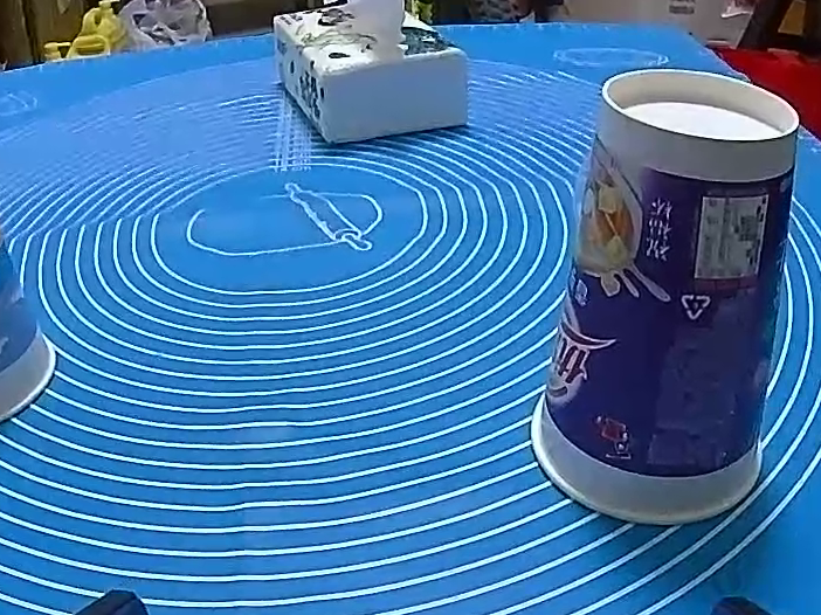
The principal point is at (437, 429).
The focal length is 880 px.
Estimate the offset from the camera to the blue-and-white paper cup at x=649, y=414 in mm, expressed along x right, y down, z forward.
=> (62, 6, 246)
